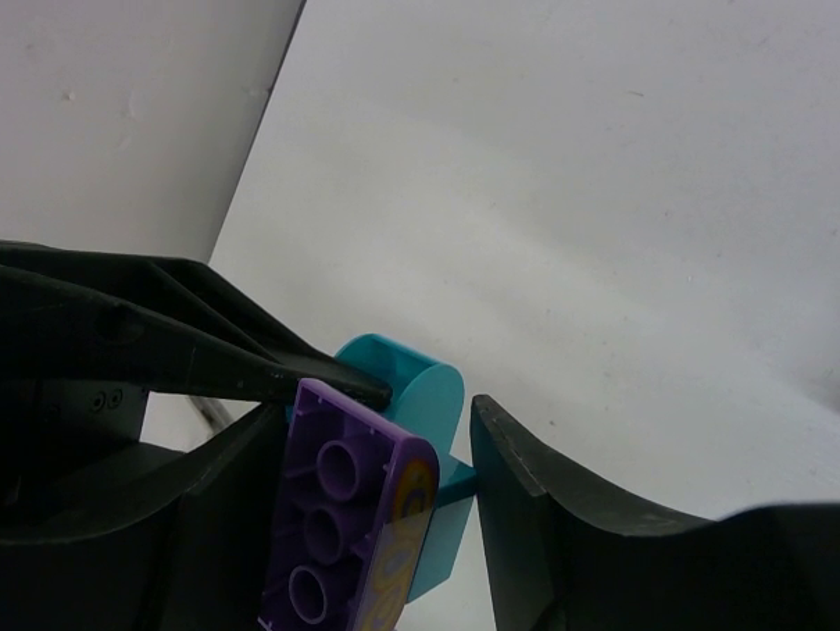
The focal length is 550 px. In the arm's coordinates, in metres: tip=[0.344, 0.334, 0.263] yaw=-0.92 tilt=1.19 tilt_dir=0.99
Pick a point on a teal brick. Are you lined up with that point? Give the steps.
Teal brick: at (417, 396)
Where the gripper would land if lowered straight down: (644, 426)
Error right in the image ≈ -0.005 m
Error up in the image ≈ 0.005 m
Image right, in the arm's axes = (cos(yaw), sin(yaw)) = (cos(-0.92), sin(-0.92)) = (0.606, -0.796)
Image up, in the arm's axes = (-sin(yaw), cos(yaw)) = (0.796, 0.606)
Move = error right × image right + error up × image up = -0.005 × (0.606, -0.796) + 0.005 × (0.796, 0.606) = (0.001, 0.007) m
Goal = tip + move = (0.344, 0.334) + (0.001, 0.007) = (0.345, 0.341) m
Distance to move = √(0.001² + 0.007²) = 0.007 m
Lined up (within 0.02 m)? 0.007 < 0.02, so yes
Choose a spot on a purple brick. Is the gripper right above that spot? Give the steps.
Purple brick: at (347, 535)
Where the gripper would land if lowered straight down: (644, 426)
Error right in the image ≈ 0.012 m (as if seen from straight overhead; perspective puts the point's pixel left of the landing spot)
Error up in the image ≈ -0.028 m
Image right, in the arm's axes = (cos(yaw), sin(yaw)) = (cos(-0.92), sin(-0.92)) = (0.606, -0.796)
Image up, in the arm's axes = (-sin(yaw), cos(yaw)) = (0.796, 0.606)
Move = error right × image right + error up × image up = 0.012 × (0.606, -0.796) + (-0.028) × (0.796, 0.606) = (-0.015, -0.027) m
Goal = tip + move = (0.344, 0.334) + (-0.015, -0.027) = (0.329, 0.307) m
Distance to move = √((-0.015)² + (-0.027)²) = 0.031 m
Lined up (within 0.02 m)? 0.031 ≥ 0.02, so no
